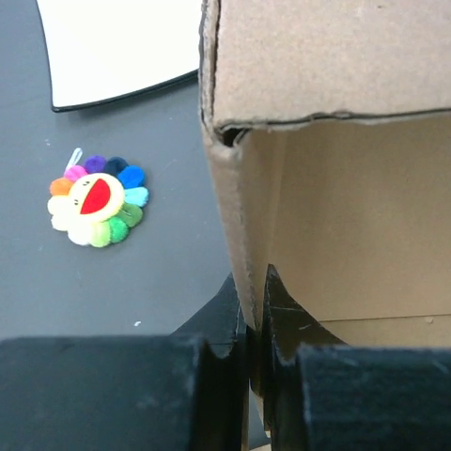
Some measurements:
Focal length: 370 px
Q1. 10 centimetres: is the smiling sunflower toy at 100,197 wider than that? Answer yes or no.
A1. No.

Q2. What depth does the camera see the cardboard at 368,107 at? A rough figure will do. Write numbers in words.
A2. Five centimetres.

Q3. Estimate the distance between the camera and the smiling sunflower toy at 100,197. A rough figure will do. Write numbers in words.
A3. Twenty-six centimetres.

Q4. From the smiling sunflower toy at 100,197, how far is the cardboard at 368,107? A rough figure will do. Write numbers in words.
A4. Twenty-four centimetres.

